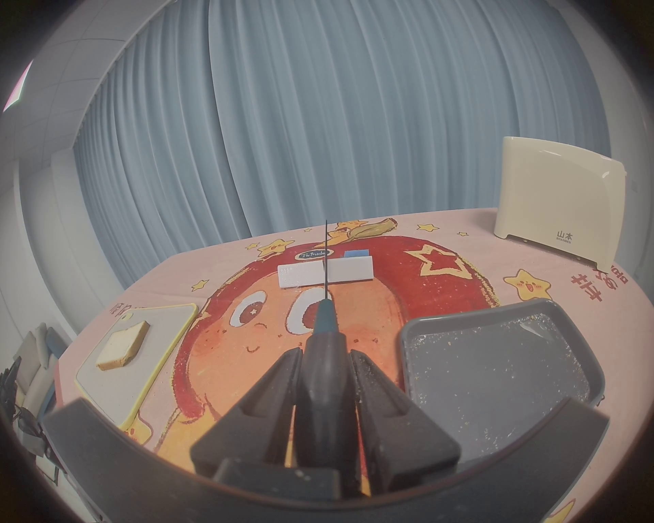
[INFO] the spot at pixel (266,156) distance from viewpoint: 78.2 cm
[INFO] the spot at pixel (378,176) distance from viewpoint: 77.5 cm
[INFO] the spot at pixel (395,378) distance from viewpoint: 10.0 cm
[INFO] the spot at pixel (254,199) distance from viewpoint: 90.0 cm
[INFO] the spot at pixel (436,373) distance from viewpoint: 9.0 cm
